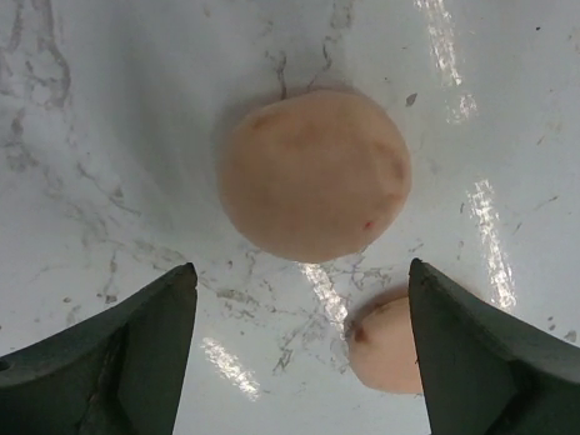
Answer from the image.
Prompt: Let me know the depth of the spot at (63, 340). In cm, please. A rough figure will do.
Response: 9

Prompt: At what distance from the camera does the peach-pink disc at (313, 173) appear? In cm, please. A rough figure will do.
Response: 14

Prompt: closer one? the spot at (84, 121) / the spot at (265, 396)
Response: spot at (84, 121)

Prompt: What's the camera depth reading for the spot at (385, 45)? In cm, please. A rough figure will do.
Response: 13

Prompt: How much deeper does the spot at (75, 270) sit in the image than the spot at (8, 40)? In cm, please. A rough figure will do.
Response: 5

